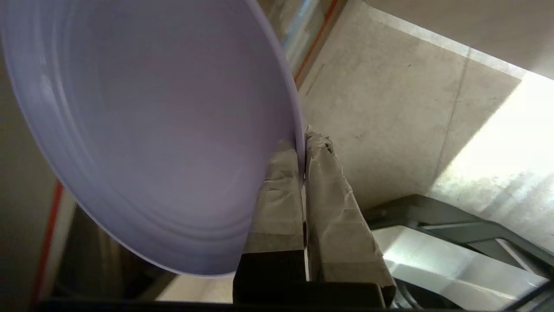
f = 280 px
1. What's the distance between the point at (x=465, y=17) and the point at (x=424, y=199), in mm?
~388 mm
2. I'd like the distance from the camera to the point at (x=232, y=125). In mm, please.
~167 mm
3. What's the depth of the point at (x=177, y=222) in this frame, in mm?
~198 mm
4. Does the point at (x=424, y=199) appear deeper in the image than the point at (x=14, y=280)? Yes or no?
yes
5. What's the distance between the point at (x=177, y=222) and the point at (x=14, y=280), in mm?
~268 mm
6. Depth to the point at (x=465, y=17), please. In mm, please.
~375 mm
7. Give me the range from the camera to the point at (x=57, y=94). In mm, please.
~185 mm
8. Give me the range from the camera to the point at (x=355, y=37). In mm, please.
~605 mm
